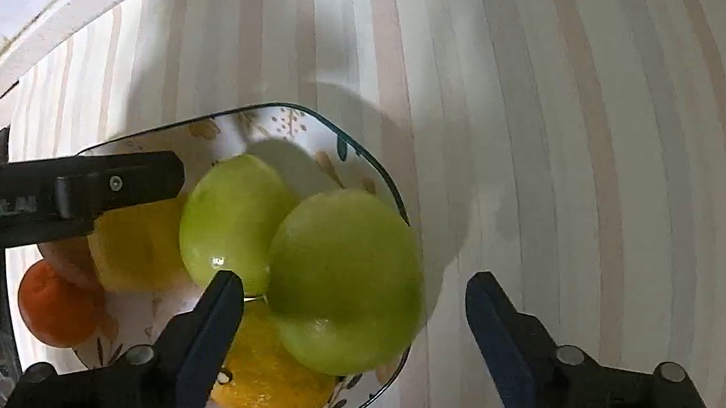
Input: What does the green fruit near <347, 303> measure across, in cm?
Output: Approximately 5 cm
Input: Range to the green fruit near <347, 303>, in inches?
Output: Approximately 4 in
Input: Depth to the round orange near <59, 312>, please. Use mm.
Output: Approximately 182 mm
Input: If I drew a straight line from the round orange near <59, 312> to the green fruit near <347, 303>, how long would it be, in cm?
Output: Approximately 21 cm
